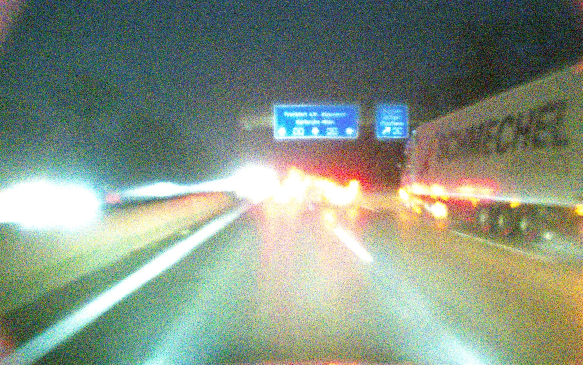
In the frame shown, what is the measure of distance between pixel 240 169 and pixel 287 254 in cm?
4383

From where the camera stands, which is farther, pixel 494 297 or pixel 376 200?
pixel 376 200

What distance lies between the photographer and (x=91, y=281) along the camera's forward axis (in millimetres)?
7601

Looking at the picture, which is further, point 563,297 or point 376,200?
point 376,200

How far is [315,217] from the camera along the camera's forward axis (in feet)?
178

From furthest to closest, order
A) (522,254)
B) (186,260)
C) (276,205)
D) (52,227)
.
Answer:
(276,205) → (522,254) → (186,260) → (52,227)

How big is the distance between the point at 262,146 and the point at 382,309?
48.3 m

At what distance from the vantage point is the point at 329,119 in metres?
54.0

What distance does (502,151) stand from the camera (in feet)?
46.8

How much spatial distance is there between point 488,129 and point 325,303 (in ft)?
36.3

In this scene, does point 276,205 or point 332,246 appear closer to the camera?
point 332,246

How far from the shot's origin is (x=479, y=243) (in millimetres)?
12241

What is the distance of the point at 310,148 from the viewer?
5406 cm

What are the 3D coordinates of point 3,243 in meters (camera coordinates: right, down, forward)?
(-3.55, 0.74, 5.95)

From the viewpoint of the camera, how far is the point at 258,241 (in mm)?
11992

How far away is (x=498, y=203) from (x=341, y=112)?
133 feet

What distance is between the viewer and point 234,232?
14009mm

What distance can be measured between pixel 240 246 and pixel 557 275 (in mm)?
6510

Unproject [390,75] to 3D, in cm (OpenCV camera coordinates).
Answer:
(1025, -1081, 5354)

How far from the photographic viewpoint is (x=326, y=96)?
176ft

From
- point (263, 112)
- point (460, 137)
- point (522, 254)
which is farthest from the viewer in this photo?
point (263, 112)

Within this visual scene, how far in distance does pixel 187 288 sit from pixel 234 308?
1.41m

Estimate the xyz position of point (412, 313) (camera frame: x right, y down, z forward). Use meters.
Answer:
(1.38, 1.50, 5.78)
